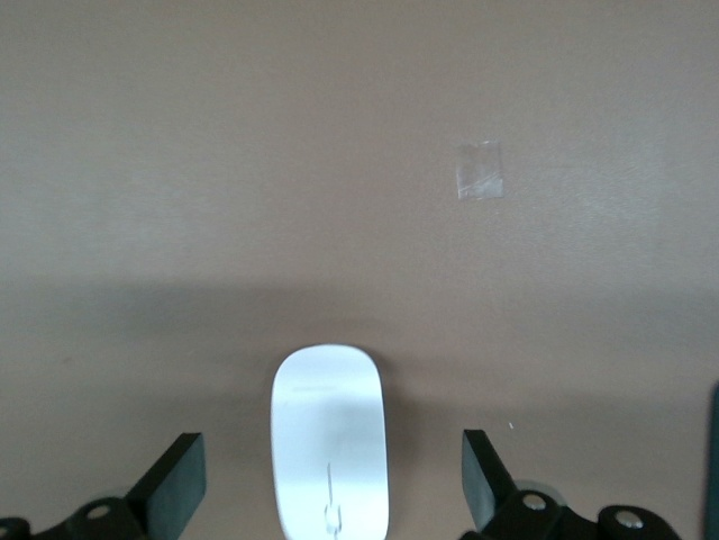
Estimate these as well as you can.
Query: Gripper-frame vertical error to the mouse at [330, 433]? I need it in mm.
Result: Down 23mm.
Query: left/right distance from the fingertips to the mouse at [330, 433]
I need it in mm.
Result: Left 6mm.
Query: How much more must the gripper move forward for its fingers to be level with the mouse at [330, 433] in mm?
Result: 54mm.
